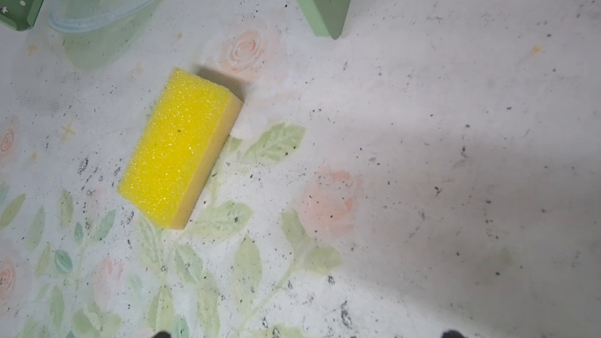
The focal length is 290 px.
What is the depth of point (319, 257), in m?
0.196
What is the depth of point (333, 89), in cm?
21.6
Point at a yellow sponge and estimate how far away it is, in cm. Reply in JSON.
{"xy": [180, 144], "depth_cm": 23.6}
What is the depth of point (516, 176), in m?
0.161
